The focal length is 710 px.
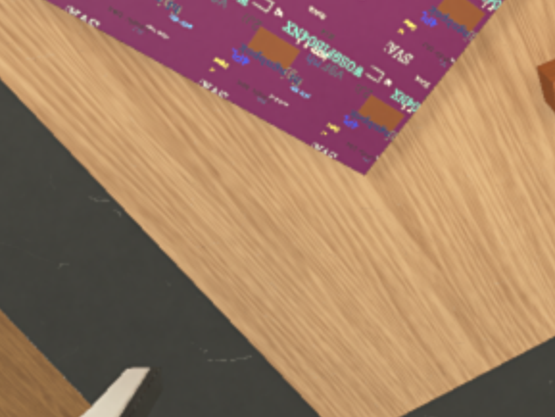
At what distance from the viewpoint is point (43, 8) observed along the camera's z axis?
40.6 cm

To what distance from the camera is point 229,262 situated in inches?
20.20

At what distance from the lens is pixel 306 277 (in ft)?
1.727

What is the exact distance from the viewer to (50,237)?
49.2cm

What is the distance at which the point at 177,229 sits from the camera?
0.494m

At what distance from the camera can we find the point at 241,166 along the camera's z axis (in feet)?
1.542

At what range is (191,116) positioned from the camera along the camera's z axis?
448mm
